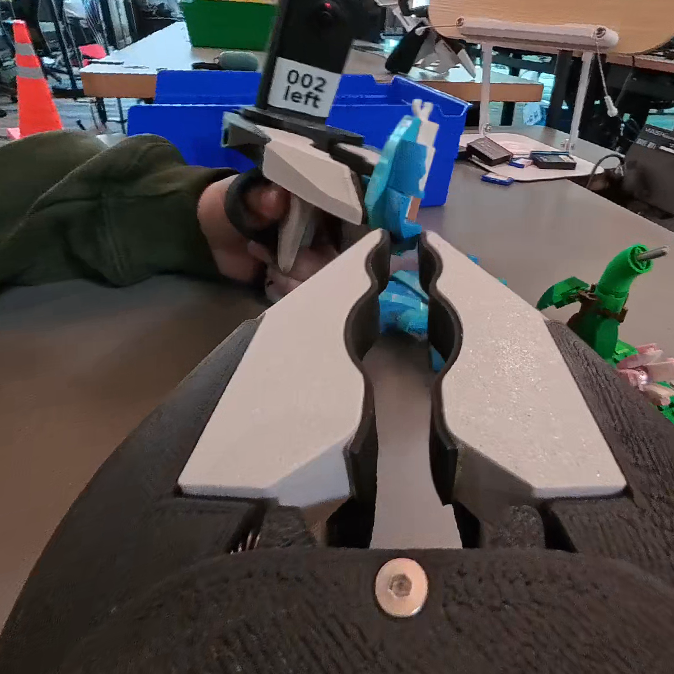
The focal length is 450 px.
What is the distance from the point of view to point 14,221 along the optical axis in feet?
0.942

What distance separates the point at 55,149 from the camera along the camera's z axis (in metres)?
0.293

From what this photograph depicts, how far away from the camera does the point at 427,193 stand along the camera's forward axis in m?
0.434

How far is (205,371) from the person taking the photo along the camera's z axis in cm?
9.0

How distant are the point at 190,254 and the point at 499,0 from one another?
0.528 metres

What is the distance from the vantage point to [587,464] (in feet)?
0.215

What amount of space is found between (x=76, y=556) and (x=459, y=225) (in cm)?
39.4

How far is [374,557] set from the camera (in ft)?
0.187

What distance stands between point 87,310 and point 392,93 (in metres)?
0.429

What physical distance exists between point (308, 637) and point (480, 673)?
0.018 meters

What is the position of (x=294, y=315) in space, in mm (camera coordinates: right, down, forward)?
(-8, -6, 101)

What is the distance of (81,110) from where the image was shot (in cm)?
389.6

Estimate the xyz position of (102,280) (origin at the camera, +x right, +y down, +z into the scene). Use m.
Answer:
(-0.159, -0.044, 0.340)

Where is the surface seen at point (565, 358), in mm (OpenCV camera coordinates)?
(44, 4, 82)

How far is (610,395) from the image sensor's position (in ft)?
0.243

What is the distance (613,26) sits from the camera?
1.411 ft
